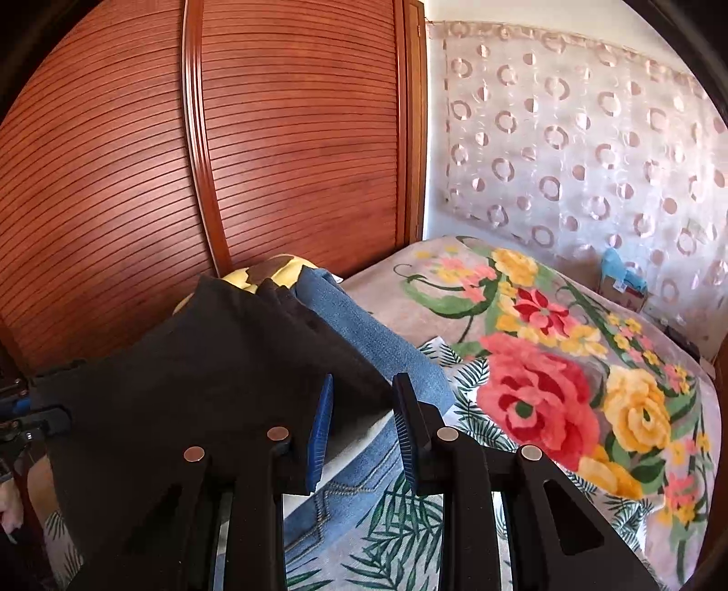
Length of the straight line joining the spot at pixel (482, 459) and the spot at pixel (226, 104)?
A. 113.9 centimeters B. 78.3 centimeters
Answer: B. 78.3 centimeters
Which one is more in the foreground, the spot at pixel (275, 102) or the spot at pixel (509, 479)?
A. the spot at pixel (275, 102) B. the spot at pixel (509, 479)
Answer: B. the spot at pixel (509, 479)
Does the gap between the lens and the spot at pixel (226, 104) exceed 30 centimeters?
A. Yes B. No
Answer: A. Yes
Could you tell me how far apart the spot at pixel (275, 102) and the spot at pixel (509, 479) really are?
A. 44.1 centimeters B. 84.3 centimeters
Answer: B. 84.3 centimeters
Straight-line distance, the spot at pixel (268, 209) to the spot at pixel (188, 533)?
A. 80.2 centimeters B. 37.0 centimeters C. 173.5 centimeters D. 375.5 centimeters
Answer: A. 80.2 centimeters
